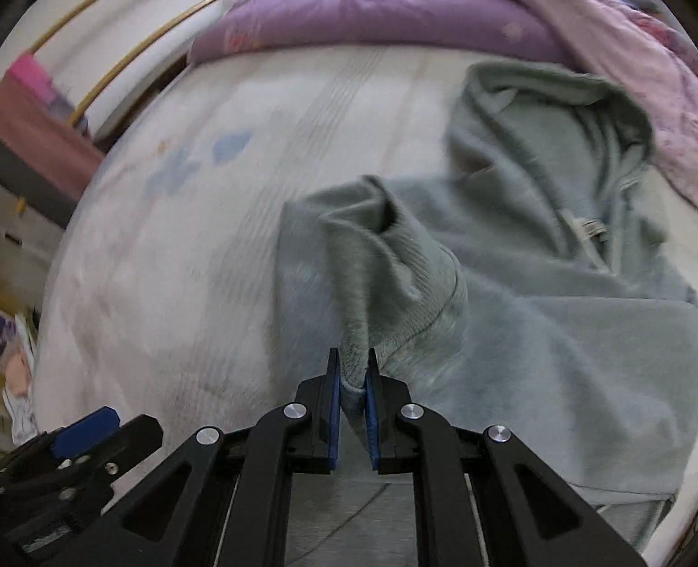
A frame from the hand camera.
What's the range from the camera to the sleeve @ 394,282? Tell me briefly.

138 mm from the camera.

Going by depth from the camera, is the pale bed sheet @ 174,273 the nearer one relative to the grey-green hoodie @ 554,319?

No

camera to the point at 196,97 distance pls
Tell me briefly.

Somewhere near 376 mm.

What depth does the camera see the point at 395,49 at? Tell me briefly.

The depth is 341 mm.

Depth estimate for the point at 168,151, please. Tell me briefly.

Depth: 331 mm.

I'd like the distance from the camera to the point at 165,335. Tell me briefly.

It's roughly 231 mm from the lens.

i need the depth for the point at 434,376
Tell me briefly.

I'd estimate 164 mm.

